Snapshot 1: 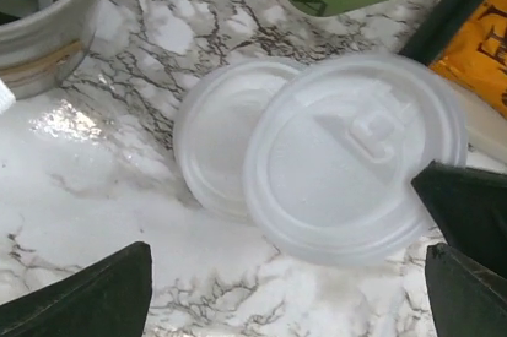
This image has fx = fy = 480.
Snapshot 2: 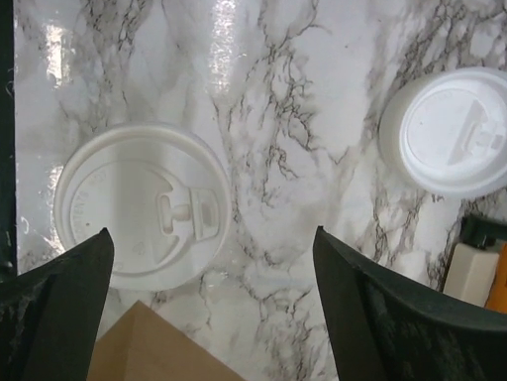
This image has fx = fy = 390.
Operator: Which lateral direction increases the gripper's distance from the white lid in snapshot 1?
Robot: Left.
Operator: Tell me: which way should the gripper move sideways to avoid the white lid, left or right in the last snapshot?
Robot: Right.
